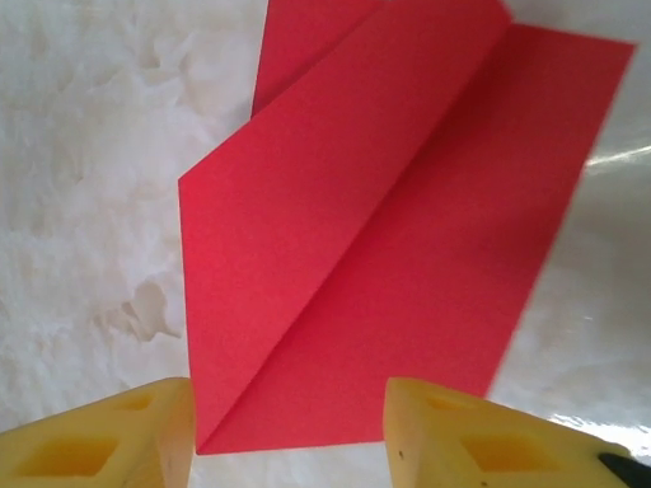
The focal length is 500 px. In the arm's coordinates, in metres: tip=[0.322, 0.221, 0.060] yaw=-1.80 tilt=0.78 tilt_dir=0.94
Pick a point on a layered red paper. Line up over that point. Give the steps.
Layered red paper: pixel (370, 226)
Where the gripper would land: (419, 322)
Error right in the image ≈ -0.014 m
Error up in the image ≈ 0.024 m
Image right, in the arm's axes = (cos(yaw), sin(yaw)) = (cos(-1.80), sin(-1.80)) = (-0.227, -0.974)
Image up, in the arm's axes = (-sin(yaw), cos(yaw)) = (0.974, -0.227)
Move = error right · image right + error up · image up = -0.014 · (-0.227, -0.974) + 0.024 · (0.974, -0.227) = (0.027, 0.008) m
Goal = tip + move = (0.322, 0.221) + (0.027, 0.008) = (0.349, 0.229) m
Distance to move = √(0.027² + 0.008²) = 0.028 m
Already lined up (within 0.02 m)? 0.028 ≥ 0.02, so no
